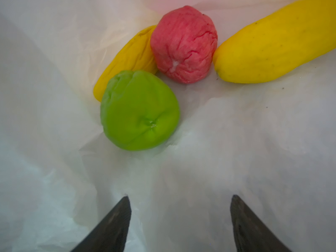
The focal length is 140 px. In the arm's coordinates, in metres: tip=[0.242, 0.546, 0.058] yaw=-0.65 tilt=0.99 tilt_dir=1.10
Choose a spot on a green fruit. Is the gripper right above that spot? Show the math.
Green fruit: at (140, 110)
Spot straight below the gripper: (189, 203)
Gap right in the image ≈ -0.029 m
Gap up in the image ≈ 0.067 m
Image right, in the arm's axes = (cos(yaw), sin(yaw)) = (cos(-0.65), sin(-0.65)) = (0.796, -0.605)
Image up, in the arm's axes = (-sin(yaw), cos(yaw)) = (0.605, 0.796)
Move = gap right × image right + gap up × image up = -0.029 × (0.796, -0.605) + 0.067 × (0.605, 0.796) = (0.017, 0.071) m
Target = tip + move = (0.242, 0.546) + (0.017, 0.071) = (0.259, 0.617) m
Distance to move = √(0.017² + 0.071²) = 0.073 m
Lined up (within 0.02 m)? 0.073 ≥ 0.02, so no
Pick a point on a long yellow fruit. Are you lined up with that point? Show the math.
Long yellow fruit: at (286, 41)
Spot straight below the gripper: (189, 203)
Gap right in the image ≈ 0.097 m
Gap up in the image ≈ 0.109 m
Image right, in the arm's axes = (cos(yaw), sin(yaw)) = (cos(-0.65), sin(-0.65)) = (0.796, -0.605)
Image up, in the arm's axes = (-sin(yaw), cos(yaw)) = (0.605, 0.796)
Move = gap right × image right + gap up × image up = 0.097 × (0.796, -0.605) + 0.109 × (0.605, 0.796) = (0.143, 0.028) m
Target = tip + move = (0.242, 0.546) + (0.143, 0.028) = (0.385, 0.574) m
Distance to move = √(0.143² + 0.028²) = 0.146 m
Lined up (within 0.02 m)? 0.146 ≥ 0.02, so no
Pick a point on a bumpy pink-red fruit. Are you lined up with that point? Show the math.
Bumpy pink-red fruit: at (184, 44)
Spot straight below the gripper: (189, 203)
Gap right in the image ≈ 0.013 m (measured in the arm's xy plane; from this camera angle, the point appears left of the landing spot)
Gap up in the image ≈ 0.123 m
Image right, in the arm's axes = (cos(yaw), sin(yaw)) = (cos(-0.65), sin(-0.65)) = (0.796, -0.605)
Image up, in the arm's axes = (-sin(yaw), cos(yaw)) = (0.605, 0.796)
Move = gap right × image right + gap up × image up = 0.013 × (0.796, -0.605) + 0.123 × (0.605, 0.796) = (0.085, 0.090) m
Target = tip + move = (0.242, 0.546) + (0.085, 0.090) = (0.327, 0.636) m
Distance to move = √(0.085² + 0.090²) = 0.124 m
Lined up (within 0.02 m)? 0.124 ≥ 0.02, so no
